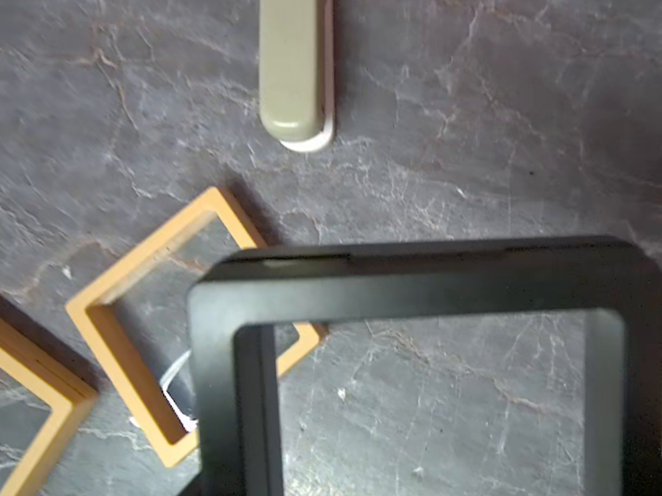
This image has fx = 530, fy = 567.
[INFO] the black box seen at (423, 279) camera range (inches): 2.9
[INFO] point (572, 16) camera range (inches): 10.2
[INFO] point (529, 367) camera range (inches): 10.2
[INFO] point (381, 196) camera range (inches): 11.0
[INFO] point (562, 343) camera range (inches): 10.1
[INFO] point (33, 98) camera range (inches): 12.5
